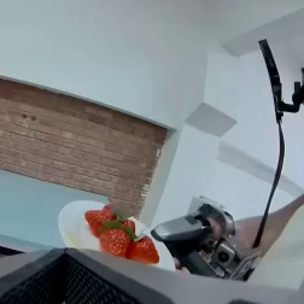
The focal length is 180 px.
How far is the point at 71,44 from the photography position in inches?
40.64

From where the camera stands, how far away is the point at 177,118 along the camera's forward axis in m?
1.47

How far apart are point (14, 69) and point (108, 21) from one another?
73.1 cm

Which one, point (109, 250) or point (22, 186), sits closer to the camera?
point (109, 250)

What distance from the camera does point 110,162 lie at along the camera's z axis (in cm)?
138.1

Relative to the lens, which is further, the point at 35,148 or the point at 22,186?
the point at 35,148

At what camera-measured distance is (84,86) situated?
1.10 meters

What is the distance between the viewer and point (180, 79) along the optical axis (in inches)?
56.96

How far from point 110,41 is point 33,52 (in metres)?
0.53

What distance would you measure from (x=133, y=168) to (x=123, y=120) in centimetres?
38.6

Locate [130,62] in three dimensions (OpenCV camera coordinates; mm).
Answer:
(-109, -624, 1244)

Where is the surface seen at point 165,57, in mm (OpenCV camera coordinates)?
(142, -696, 1375)

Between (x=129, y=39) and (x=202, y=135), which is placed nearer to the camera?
(x=129, y=39)

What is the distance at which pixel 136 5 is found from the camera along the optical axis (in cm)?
124.2

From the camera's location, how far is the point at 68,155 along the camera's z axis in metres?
1.21

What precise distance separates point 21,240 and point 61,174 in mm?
797

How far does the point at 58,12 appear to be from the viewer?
965 millimetres

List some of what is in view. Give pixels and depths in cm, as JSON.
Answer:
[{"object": "plate", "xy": [75, 217], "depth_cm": 19.1}, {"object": "strawberries", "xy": [118, 233], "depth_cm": 18.1}]
